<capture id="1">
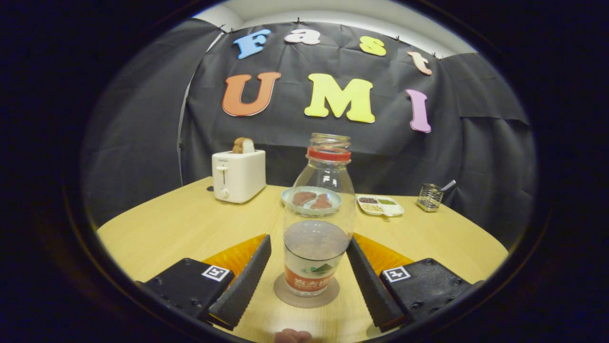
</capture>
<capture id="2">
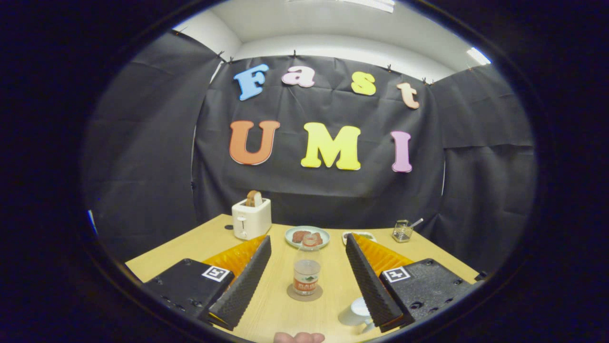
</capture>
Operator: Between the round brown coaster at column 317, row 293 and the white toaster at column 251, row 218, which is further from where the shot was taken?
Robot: the white toaster
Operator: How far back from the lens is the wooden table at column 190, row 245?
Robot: about 425 mm
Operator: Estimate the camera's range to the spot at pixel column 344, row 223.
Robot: about 886 mm
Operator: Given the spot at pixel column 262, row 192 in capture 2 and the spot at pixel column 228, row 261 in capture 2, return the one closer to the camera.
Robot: the spot at pixel column 228, row 261 in capture 2
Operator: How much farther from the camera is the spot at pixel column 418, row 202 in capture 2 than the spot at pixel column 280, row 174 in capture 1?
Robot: 178 mm
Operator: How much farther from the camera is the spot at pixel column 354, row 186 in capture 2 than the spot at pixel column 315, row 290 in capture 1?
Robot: 742 mm
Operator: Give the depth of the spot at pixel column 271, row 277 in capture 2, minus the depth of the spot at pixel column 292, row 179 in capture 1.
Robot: -368 mm
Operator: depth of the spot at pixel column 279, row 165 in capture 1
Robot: about 707 mm
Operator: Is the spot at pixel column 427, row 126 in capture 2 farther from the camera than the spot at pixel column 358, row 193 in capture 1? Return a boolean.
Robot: true
